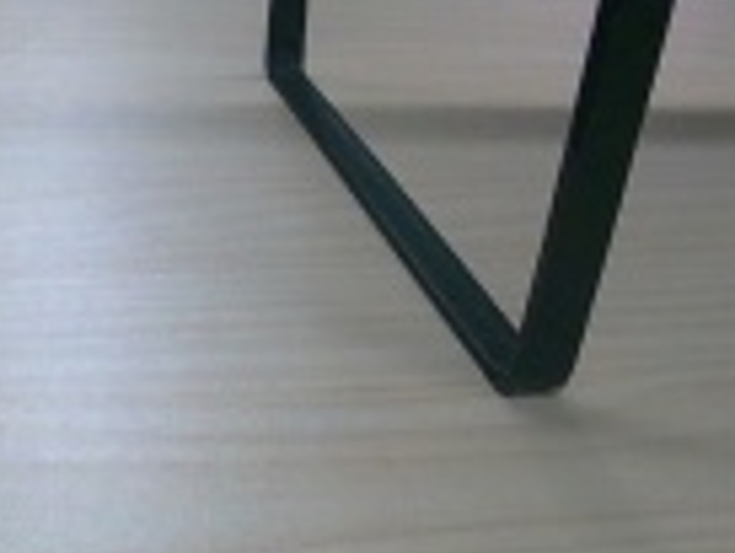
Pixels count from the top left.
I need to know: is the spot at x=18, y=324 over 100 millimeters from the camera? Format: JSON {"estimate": true}
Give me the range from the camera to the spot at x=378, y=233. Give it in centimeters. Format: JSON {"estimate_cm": 29.0}
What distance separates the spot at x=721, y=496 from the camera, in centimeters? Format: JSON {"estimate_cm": 21.1}
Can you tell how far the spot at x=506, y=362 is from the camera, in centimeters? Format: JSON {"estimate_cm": 22.9}
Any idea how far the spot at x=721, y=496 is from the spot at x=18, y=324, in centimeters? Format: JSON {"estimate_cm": 13.4}
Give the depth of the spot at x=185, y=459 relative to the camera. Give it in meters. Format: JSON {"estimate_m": 0.194}
